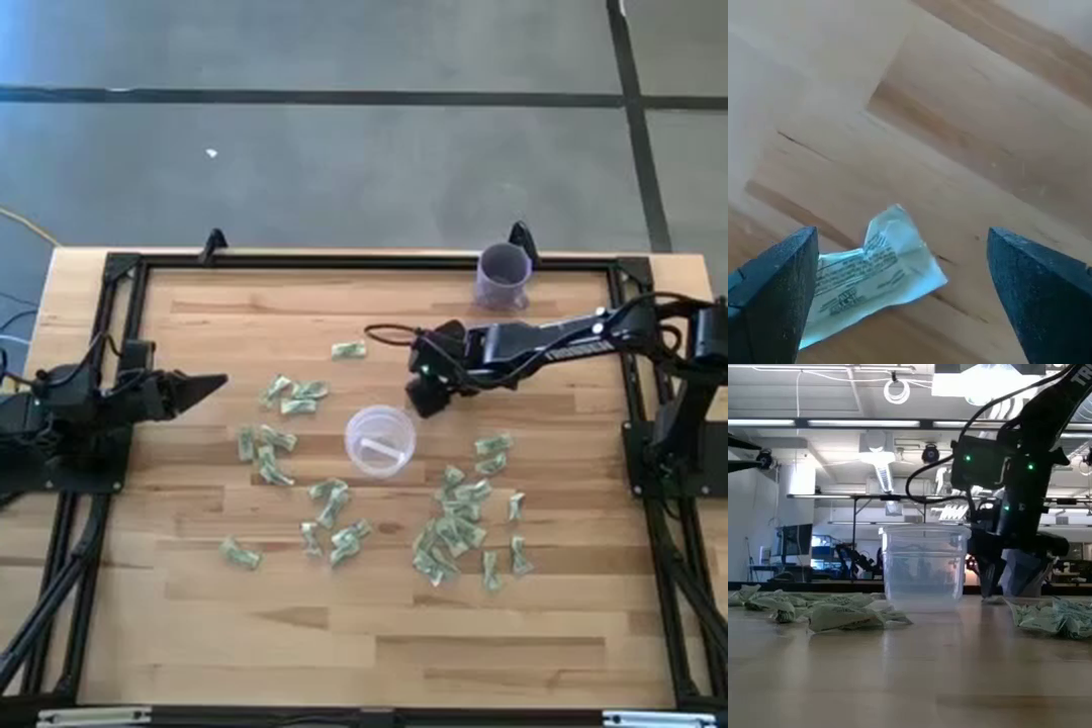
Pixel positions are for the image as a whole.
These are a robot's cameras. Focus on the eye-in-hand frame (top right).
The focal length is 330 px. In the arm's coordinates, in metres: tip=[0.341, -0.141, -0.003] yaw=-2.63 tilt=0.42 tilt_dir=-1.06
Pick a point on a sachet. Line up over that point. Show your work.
Sachet: at (868, 272)
Going straight down, the gripper lands at: (905, 235)
Gap right in the image ≈ -0.013 m
Gap up in the image ≈ -0.013 m
Image right, in the arm's axes = (cos(yaw), sin(yaw)) = (cos(-2.63), sin(-2.63)) = (-0.872, -0.490)
Image up, in the arm's axes = (-sin(yaw), cos(yaw)) = (0.490, -0.872)
Move = gap right × image right + gap up × image up = -0.013 × (-0.872, -0.490) + (-0.013) × (0.490, -0.872) = (0.005, 0.018) m
New position = tip + move = (0.341, -0.141) + (0.005, 0.018) = (0.346, -0.123) m
Distance to move = √(0.005² + 0.018²) = 0.019 m
Already lined up (within 0.02 m)? 0.019 < 0.02, so yes
